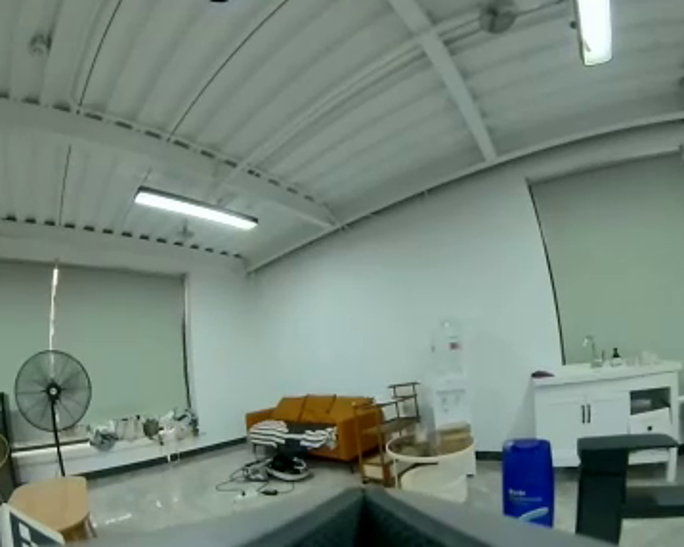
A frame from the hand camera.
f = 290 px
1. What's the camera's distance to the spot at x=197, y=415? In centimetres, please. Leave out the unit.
352.6
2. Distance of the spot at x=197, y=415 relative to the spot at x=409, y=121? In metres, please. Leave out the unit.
4.319
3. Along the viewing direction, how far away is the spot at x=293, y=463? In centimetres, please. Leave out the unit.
239.3
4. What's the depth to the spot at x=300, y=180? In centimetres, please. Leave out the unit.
307.8
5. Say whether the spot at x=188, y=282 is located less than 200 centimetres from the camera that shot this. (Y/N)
N
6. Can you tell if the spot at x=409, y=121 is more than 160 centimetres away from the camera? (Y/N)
Y
